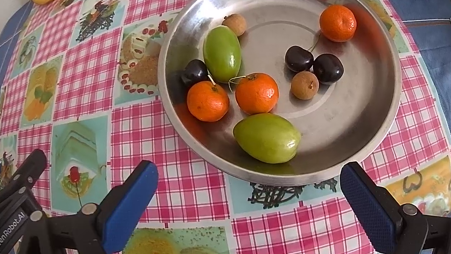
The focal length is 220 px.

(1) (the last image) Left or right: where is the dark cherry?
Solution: Right
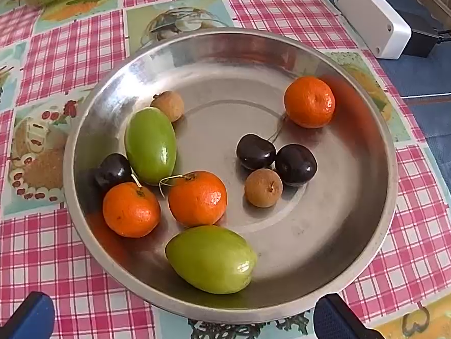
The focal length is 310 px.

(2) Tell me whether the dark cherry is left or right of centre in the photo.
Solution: Right
